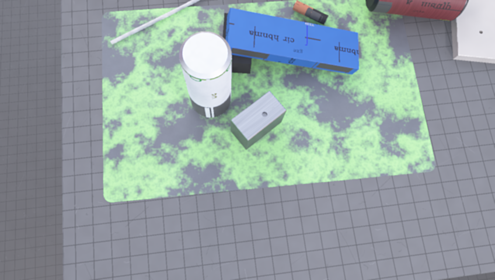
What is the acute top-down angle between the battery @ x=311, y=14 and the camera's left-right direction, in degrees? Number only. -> 28
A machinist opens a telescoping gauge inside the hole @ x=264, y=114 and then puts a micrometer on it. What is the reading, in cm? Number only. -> 0.7
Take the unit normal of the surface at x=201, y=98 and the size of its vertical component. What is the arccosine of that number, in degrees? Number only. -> 90
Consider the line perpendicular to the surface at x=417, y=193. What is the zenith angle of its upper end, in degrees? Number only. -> 0
